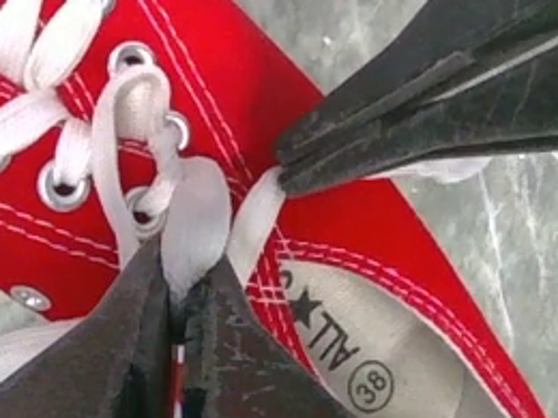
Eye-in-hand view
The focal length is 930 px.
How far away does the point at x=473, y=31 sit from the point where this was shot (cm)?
around 14.5 centimetres

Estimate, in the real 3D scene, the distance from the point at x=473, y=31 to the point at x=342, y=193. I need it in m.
around 0.059 metres

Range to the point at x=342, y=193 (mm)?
around 196 millimetres

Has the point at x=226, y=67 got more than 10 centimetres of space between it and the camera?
yep

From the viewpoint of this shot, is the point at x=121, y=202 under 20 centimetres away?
yep

